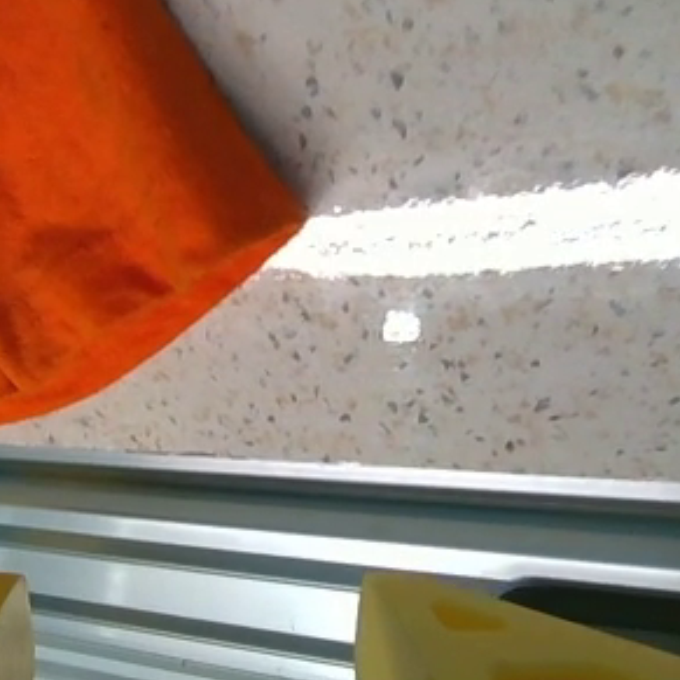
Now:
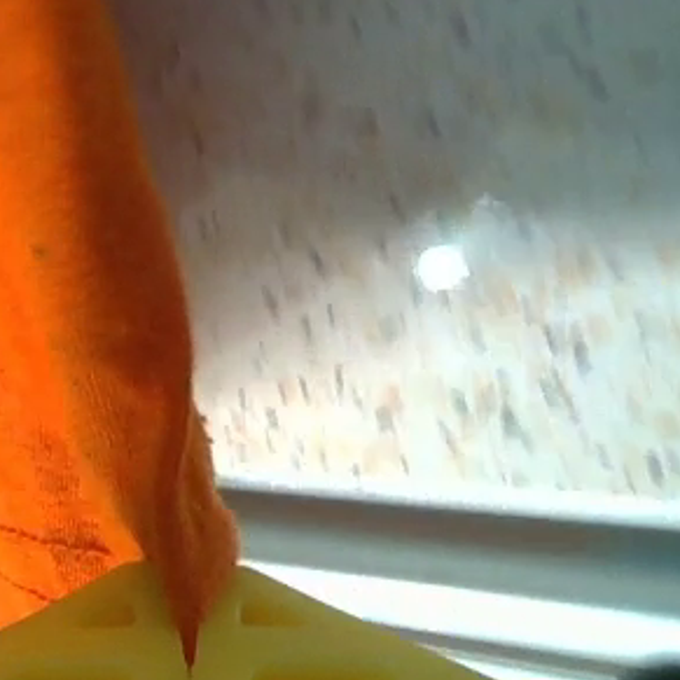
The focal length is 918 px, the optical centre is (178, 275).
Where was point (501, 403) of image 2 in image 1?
[418, 410]
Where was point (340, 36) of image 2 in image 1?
[325, 186]
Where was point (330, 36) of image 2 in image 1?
[319, 186]
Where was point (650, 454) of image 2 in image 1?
[507, 442]
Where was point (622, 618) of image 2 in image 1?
[497, 555]
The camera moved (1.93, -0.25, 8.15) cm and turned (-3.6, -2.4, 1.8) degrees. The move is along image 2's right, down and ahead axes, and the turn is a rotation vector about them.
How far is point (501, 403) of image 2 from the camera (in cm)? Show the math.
Same point in image 1: (418, 410)
Lens distortion: small
With the camera's turn undone = (418, 410) rotated by (3.6, 2.4, -1.8) degrees = (461, 345)
Parallax in y = 345 - 403 = -58 px
Pixels from centre = 345 - 275 = 70 px
Depth = (focal length * move down - pixels from centre * move ahead) / parallax = (918 * (-0.25) - 70 * 8.15) / (-58) = (-229.5 - 570.5) / (-58) = -800 / (-58) = 13.8 cm
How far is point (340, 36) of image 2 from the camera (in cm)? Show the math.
Same point in image 1: (325, 186)
Lens distortion: small
With the camera's turn undone = (325, 186) rotated by (3.6, 2.4, -1.8) degrees = (362, 121)
Parallax in y = 121 - 36 = 85 px
Pixels from centre = 121 - 275 = -154 px
Depth = (focal length * move down - pixels from centre * move ahead) / parallax = (918 * (-0.25) - (-154) * 8.15) / 85 = (-229.5 - (-1255.1)) / 85 = 1025.6 / 85 = 12.1 cm
